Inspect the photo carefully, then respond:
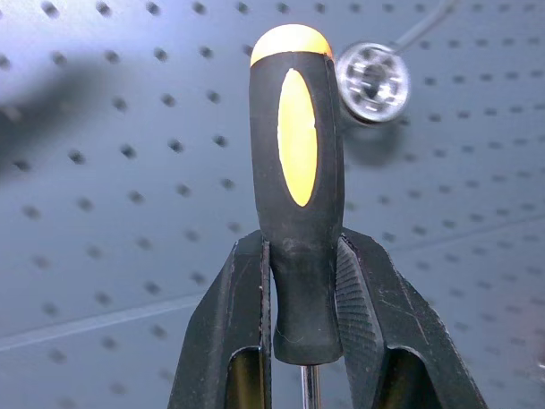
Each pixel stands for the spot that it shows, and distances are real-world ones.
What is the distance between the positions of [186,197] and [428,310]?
173 mm

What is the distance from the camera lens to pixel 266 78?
3.55 inches

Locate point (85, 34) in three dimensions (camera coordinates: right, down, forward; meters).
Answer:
(-0.108, -0.098, 0.201)

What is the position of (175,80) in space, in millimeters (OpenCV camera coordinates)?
(-59, -75, 214)

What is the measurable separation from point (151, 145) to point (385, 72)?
146 millimetres

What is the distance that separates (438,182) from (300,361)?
0.712 feet

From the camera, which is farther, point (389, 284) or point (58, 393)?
point (58, 393)

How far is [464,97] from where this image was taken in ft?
0.881

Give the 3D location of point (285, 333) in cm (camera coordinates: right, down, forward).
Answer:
(0.3, 3.4, 9.3)

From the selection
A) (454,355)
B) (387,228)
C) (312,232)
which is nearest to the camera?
(454,355)

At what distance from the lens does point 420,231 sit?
26.3 cm

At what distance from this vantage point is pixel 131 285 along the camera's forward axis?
21.0 centimetres

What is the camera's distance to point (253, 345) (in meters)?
0.060

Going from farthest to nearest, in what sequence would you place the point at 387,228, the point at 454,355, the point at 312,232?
the point at 387,228 → the point at 312,232 → the point at 454,355

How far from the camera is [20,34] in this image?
192 millimetres

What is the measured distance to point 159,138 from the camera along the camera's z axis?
21.2 centimetres

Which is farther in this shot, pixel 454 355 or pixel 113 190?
pixel 113 190

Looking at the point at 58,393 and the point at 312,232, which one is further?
the point at 58,393

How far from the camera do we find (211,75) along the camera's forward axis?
0.218m

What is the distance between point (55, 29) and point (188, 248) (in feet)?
0.482

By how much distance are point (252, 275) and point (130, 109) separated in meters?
0.171

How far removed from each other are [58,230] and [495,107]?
0.323 meters

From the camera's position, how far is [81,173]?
0.202m
